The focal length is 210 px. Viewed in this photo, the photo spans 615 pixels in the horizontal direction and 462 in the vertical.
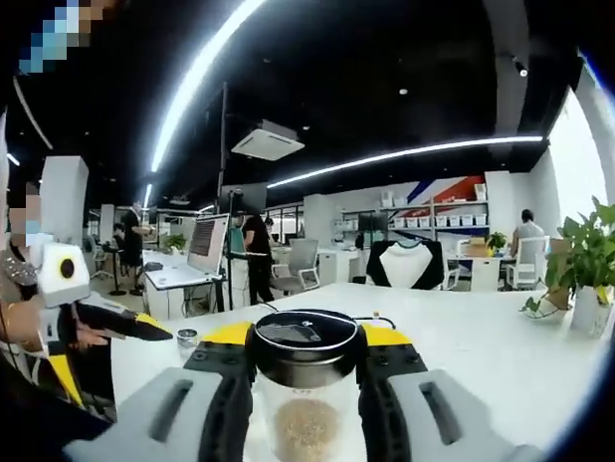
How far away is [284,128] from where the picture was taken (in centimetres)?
300.2

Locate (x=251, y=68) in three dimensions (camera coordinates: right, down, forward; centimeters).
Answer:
(-61.7, -180.2, 174.3)

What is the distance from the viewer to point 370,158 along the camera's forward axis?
380.7 cm

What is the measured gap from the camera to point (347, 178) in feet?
18.58

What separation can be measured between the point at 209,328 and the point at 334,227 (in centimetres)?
550.1

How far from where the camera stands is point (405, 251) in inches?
45.08

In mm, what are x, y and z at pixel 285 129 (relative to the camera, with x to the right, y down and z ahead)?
(-349, -1584, 3010)

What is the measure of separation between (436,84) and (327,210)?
459.3 cm

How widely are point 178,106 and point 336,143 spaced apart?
2788 millimetres

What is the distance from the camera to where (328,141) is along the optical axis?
3.61 m

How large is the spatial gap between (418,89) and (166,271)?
9.962 feet

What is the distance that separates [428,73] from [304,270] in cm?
274.9

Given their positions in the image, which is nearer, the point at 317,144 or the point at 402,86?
the point at 402,86

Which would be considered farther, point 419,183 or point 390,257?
point 419,183

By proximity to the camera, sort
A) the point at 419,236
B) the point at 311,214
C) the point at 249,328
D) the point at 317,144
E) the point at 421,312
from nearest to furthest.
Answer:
the point at 249,328 < the point at 421,312 < the point at 317,144 < the point at 419,236 < the point at 311,214

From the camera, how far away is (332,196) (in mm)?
6336

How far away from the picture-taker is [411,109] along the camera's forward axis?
2363 millimetres

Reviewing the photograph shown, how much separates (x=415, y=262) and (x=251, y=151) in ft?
10.50

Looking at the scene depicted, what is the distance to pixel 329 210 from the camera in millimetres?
6043

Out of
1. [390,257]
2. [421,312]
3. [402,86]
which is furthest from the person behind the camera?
[402,86]

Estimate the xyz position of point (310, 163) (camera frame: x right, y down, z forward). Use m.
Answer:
(0.080, -1.525, 4.596)

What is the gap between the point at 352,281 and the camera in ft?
12.73

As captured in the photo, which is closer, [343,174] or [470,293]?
[470,293]
